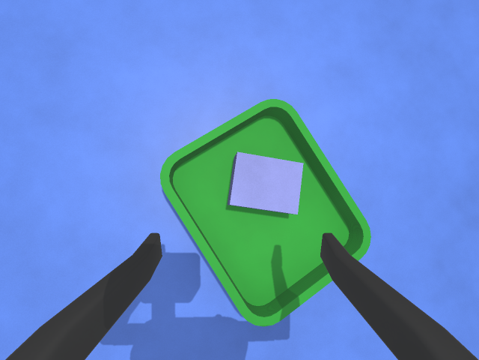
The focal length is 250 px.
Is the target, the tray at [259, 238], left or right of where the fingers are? In this image, the tray sits on the gripper's right.
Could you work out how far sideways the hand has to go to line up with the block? Relative to the jaws, the side-to-side position of the block is 0.8 inches to the right.
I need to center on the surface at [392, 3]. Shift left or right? To reach the surface at [392, 3], the hand has to go right.
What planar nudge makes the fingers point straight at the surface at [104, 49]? Relative to where the gripper currently aims, the surface at [104, 49] lies 4.6 inches to the left and 4.5 inches up.
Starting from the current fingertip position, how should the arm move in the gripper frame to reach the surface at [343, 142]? Along the gripper's own axes, the surface at [343, 142] is offset from the fingertips by 3.8 inches to the right, 1.4 inches up and 4.7 inches forward.
